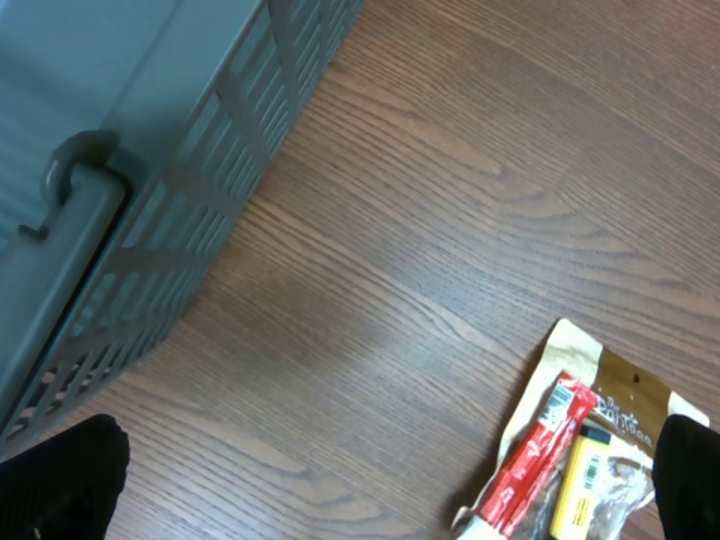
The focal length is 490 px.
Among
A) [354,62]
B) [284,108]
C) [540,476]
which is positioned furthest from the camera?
[354,62]

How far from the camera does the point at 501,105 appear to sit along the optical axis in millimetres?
390

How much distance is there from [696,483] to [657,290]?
0.36m

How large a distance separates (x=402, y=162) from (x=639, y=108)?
20.4cm

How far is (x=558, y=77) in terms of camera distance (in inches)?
15.41

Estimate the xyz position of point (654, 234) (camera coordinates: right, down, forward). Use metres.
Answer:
(0.244, -0.029, 0.391)

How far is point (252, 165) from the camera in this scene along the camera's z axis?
29.9 centimetres

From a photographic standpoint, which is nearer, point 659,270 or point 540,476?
point 540,476

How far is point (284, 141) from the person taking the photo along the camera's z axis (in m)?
0.38

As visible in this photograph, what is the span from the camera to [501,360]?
1.263 feet

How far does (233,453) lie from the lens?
14.91 inches

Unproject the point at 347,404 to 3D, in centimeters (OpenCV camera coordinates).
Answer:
(-1.0, 10.5, 38.1)

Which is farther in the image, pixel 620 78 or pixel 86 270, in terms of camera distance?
pixel 620 78

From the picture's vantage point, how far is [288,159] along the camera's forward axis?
1.258 feet

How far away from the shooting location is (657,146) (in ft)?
1.29

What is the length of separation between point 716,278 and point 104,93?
1.653ft

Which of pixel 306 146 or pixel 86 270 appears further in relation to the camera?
pixel 306 146

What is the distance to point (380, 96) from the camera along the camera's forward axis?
387 mm

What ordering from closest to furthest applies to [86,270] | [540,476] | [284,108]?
[86,270]
[284,108]
[540,476]

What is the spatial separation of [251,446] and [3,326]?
0.960 feet

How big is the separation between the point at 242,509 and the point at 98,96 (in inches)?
12.90

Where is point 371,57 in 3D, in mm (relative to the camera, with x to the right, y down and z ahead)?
(9, -169, 387)

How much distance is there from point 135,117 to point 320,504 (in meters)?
0.34
